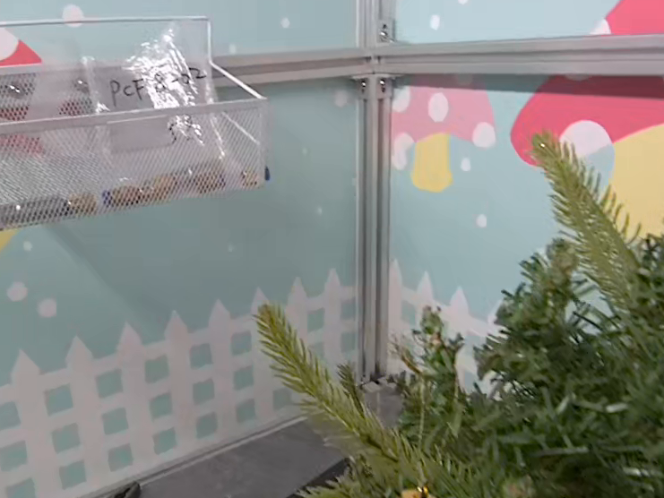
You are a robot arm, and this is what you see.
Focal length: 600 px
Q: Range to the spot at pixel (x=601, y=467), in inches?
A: Around 7.5 inches
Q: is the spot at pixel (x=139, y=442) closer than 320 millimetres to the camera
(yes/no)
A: No
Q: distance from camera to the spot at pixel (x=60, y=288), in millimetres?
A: Around 642 millimetres
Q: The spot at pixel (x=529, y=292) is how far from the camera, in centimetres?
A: Around 19.0 centimetres
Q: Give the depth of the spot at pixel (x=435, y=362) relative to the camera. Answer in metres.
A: Around 0.179 metres
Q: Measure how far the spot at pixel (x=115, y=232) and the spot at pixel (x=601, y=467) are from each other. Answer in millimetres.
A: Around 583 millimetres
